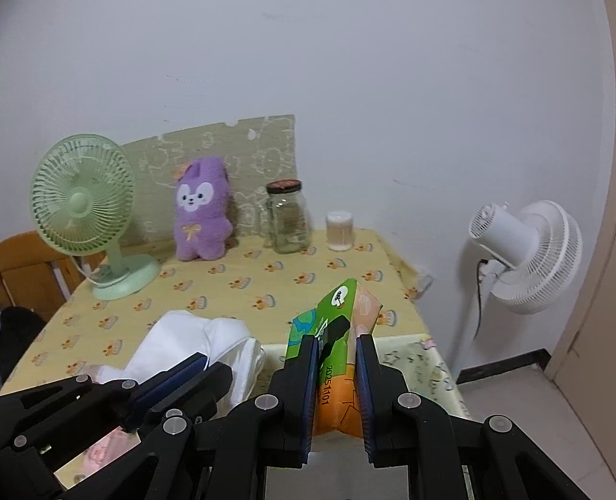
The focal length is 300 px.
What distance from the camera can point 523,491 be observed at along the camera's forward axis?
0.033m

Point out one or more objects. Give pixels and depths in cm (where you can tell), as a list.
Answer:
- yellow fabric bin (415, 354): 22.5 cm
- wooden chair (20, 272)
- white floor fan (526, 253): 52.5 cm

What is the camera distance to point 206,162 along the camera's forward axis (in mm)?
611

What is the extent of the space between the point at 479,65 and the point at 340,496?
2.761 feet

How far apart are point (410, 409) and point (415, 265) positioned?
29.05 inches

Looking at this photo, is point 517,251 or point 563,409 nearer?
point 517,251

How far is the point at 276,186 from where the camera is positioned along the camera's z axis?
0.560m

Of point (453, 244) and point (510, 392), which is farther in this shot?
point (510, 392)

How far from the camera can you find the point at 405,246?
734mm

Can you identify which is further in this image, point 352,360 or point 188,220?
point 188,220

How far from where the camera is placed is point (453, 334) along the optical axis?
872 mm

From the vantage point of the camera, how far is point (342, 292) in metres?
0.131

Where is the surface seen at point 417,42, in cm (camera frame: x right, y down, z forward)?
(23.2, -48.1, 52.2)

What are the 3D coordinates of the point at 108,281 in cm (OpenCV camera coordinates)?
(-41.6, 5.7, 51.1)

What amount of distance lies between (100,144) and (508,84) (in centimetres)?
89.9

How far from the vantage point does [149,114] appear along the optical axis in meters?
0.579

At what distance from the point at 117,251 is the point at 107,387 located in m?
0.534

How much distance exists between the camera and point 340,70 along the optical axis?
22.04 inches
